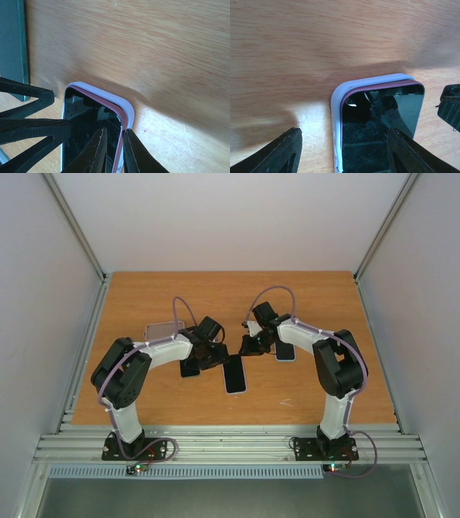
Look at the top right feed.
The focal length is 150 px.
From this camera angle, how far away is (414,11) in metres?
0.113

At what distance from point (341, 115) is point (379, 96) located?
0.100ft

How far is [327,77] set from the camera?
3.88 inches

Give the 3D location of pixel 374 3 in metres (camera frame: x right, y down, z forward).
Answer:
(0.019, -0.055, 0.096)

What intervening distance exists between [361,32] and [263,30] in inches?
2.34

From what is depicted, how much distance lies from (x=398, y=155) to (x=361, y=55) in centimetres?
6.8

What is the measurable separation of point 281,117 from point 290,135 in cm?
1.7

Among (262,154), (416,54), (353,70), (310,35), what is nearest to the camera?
(262,154)

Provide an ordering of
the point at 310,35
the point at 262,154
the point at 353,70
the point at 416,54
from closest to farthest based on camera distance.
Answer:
the point at 262,154 → the point at 310,35 → the point at 353,70 → the point at 416,54

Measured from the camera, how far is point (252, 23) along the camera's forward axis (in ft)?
0.235

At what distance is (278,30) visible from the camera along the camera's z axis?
0.254ft

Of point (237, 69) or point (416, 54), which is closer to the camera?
point (237, 69)

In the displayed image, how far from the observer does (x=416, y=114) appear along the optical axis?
125 mm

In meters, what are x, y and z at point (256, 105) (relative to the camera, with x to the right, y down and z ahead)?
(-0.052, 0.011, 0.085)

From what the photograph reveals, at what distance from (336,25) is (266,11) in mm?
39

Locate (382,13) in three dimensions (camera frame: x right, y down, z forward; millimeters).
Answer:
(26, -51, 101)

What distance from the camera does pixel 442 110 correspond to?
10.1 centimetres

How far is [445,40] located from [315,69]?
12.9 cm

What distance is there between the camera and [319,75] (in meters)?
0.096

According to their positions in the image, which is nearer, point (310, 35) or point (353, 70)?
point (310, 35)

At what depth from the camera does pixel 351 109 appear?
9.7cm

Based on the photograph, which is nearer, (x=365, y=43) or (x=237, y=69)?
(x=237, y=69)

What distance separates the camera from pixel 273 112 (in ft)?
0.296
